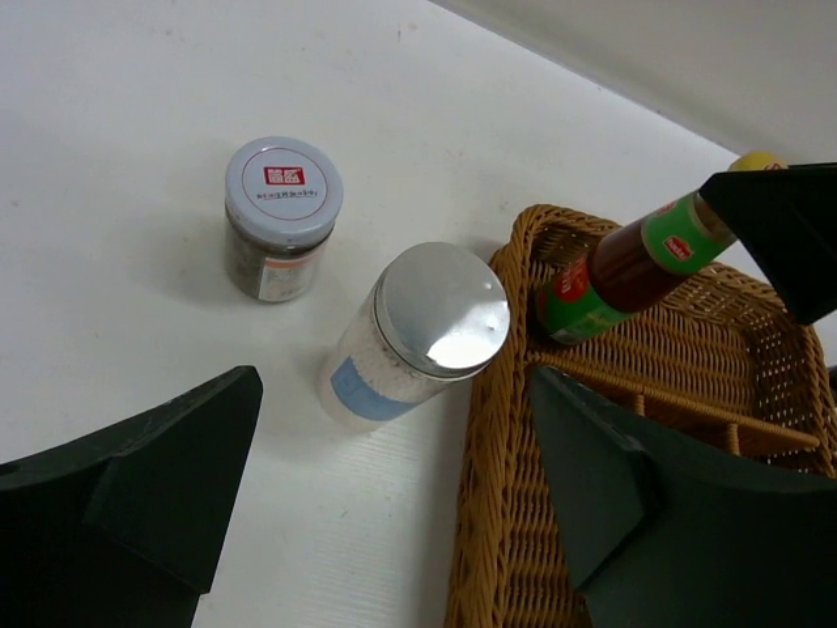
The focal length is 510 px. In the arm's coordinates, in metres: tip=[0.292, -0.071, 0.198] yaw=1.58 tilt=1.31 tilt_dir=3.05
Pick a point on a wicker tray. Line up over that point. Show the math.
Wicker tray: pixel (481, 523)
Where the gripper would land: (292, 464)
Offset right in the picture ≈ 0.102 m
Offset up in the picture ≈ -0.035 m
Picture right, in the arm's axes = (cos(yaw), sin(yaw)) = (cos(1.58), sin(1.58)) = (-0.009, 1.000)
Picture up, in the arm's axes = (-sin(yaw), cos(yaw)) = (-1.000, -0.009)
Move = offset right * picture right + offset up * picture up = 0.102 * (-0.009, 1.000) + (-0.035) * (-1.000, -0.009) = (0.034, 0.102) m
Target = tip + move = (0.292, -0.071) + (0.034, 0.102) = (0.326, 0.031) m
Length of the move = sqrt(0.034^2 + 0.102^2) = 0.108 m
Lined up already (within 0.02 m)? 0.108 >= 0.02, so no
